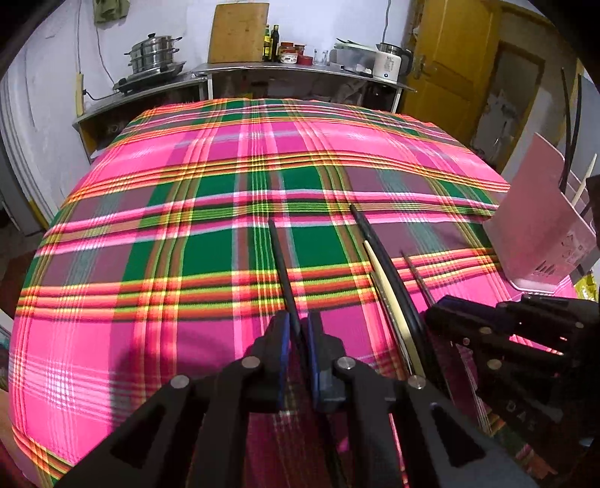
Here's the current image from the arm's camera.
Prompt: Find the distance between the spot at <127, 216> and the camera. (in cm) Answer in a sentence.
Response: The estimated depth of the spot at <127, 216> from the camera is 16.1 cm.

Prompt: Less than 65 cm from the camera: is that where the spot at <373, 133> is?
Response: Yes.

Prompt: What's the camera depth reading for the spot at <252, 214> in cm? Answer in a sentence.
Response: Measured from the camera, the spot at <252, 214> is 17.2 cm away.

